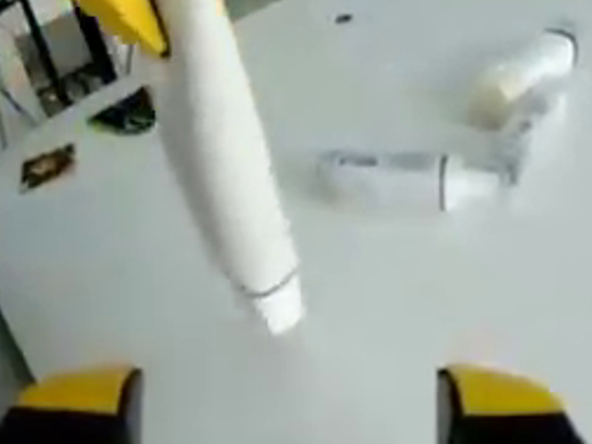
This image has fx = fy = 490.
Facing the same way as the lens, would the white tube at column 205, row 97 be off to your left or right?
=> Left
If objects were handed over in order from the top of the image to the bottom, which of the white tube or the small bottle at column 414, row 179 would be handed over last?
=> The small bottle
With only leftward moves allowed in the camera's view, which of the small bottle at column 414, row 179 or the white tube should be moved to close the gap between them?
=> The small bottle
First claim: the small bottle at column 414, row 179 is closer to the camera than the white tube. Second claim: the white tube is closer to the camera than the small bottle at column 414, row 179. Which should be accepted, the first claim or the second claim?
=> The second claim
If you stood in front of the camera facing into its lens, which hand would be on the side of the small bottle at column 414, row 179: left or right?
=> Left
